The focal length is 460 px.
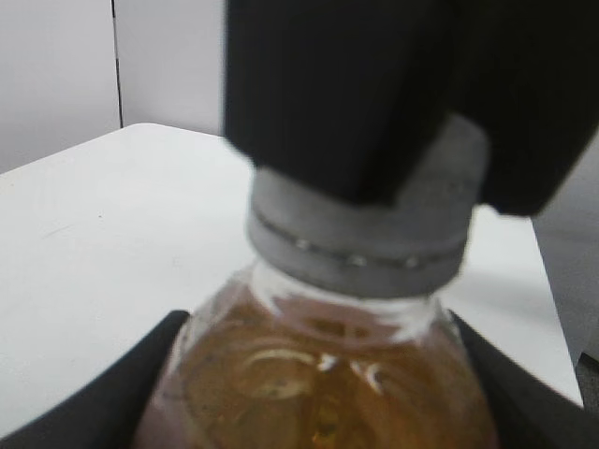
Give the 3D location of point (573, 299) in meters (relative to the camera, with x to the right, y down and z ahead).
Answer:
(0.321, 0.106, 0.544)

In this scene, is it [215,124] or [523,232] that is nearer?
[523,232]

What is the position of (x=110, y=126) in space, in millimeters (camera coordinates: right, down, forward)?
(-258, -113, 634)

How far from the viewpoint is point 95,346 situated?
0.259 meters

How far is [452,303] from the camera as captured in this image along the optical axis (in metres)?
0.334

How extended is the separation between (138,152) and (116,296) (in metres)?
0.250

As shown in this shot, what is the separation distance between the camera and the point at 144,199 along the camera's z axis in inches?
16.37

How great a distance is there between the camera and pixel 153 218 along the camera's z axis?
15.33 inches

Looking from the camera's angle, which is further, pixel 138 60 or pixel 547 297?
pixel 138 60

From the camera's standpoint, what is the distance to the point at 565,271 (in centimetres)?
53.5

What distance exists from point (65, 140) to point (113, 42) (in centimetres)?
14.1

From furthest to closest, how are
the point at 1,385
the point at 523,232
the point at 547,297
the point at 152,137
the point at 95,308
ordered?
the point at 152,137 > the point at 523,232 > the point at 547,297 > the point at 95,308 > the point at 1,385

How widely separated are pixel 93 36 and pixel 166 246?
36.0 centimetres

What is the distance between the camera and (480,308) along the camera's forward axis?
1.087ft

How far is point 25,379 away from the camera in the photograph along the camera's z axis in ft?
0.770

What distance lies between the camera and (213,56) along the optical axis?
1.861 ft

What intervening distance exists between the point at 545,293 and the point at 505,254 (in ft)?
0.167

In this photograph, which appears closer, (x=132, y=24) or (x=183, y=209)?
(x=183, y=209)

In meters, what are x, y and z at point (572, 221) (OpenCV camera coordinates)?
(0.302, 0.013, 0.515)

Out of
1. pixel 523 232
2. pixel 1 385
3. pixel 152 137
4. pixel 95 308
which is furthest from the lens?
pixel 152 137

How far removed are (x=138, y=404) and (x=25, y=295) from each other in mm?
259

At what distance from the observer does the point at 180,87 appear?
1.958 ft

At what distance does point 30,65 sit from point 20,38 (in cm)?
3.1
